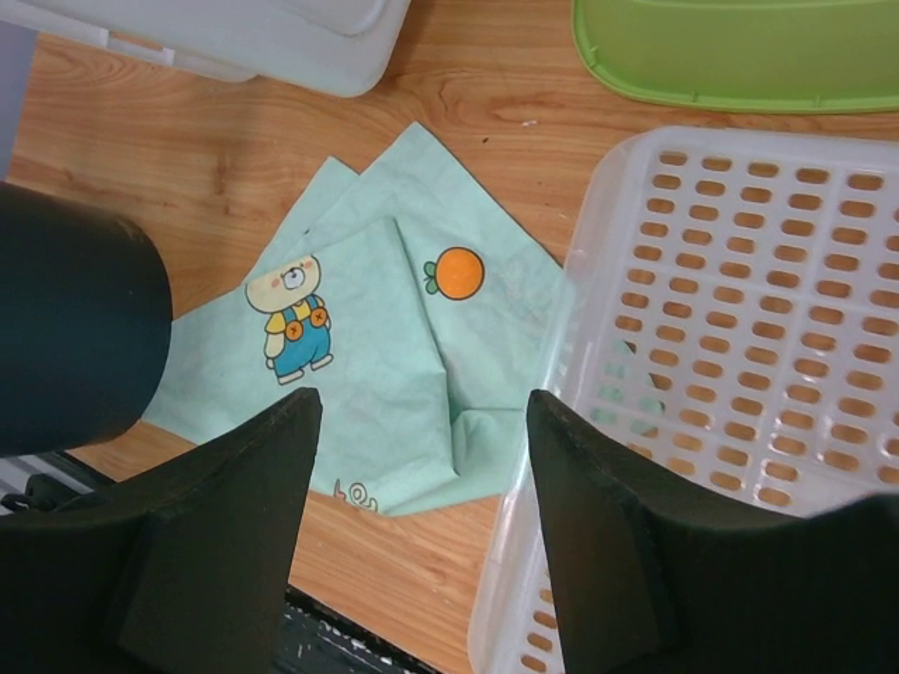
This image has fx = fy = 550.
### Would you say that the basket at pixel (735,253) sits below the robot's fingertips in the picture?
No.

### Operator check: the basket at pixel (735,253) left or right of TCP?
Right.

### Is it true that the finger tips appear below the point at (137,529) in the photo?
No.

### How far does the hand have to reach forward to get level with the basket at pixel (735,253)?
7 cm.

